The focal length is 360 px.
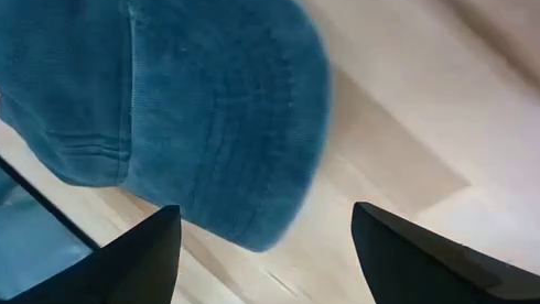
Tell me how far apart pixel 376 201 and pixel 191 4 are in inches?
4.65

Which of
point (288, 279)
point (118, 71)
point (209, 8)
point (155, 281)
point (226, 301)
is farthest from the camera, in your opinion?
point (226, 301)

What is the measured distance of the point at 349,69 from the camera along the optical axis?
142 mm

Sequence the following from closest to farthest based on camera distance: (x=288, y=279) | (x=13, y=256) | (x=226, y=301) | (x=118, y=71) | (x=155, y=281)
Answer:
1. (x=155, y=281)
2. (x=118, y=71)
3. (x=288, y=279)
4. (x=226, y=301)
5. (x=13, y=256)

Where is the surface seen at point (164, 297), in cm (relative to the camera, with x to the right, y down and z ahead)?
(-2.5, 3.5, 8.3)

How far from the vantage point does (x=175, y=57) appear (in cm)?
16.3

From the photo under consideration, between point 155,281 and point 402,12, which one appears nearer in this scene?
point 155,281

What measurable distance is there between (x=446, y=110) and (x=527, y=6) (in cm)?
3.8

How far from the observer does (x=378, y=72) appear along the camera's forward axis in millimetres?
138

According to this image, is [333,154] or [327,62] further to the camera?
[333,154]

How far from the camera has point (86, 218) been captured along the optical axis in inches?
12.05

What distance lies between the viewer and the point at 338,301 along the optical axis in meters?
0.214

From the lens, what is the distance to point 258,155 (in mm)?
178

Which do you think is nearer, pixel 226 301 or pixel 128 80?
pixel 128 80

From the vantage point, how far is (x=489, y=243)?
15.4 centimetres

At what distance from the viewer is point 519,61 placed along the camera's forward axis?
0.118 metres

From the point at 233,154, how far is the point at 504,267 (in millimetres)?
129

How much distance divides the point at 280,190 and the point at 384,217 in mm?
92

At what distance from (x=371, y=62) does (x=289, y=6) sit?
38 millimetres

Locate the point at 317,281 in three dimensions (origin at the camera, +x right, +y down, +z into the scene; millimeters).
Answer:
(28, 77, 214)

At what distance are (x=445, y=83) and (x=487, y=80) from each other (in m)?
0.012

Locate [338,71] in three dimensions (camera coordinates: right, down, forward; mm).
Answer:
(26, -31, 144)

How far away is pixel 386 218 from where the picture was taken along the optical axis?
3.83 inches
